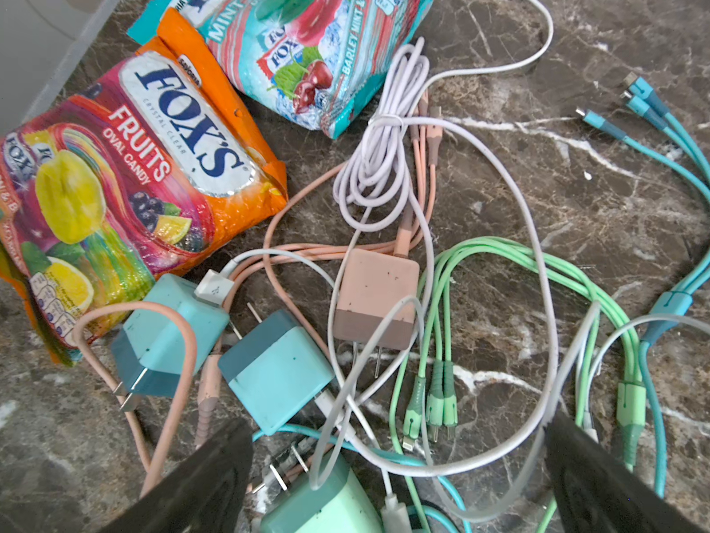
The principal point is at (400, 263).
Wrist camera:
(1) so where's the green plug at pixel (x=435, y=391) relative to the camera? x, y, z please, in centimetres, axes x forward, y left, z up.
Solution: [16.8, -2.1, -6.6]
